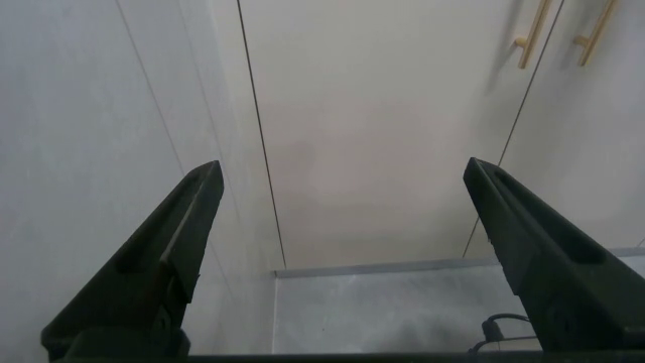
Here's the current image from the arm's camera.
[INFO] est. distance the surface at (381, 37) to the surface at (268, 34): 136 mm.
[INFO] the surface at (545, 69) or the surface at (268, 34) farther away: The surface at (545, 69).
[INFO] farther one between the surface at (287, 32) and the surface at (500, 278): The surface at (500, 278).
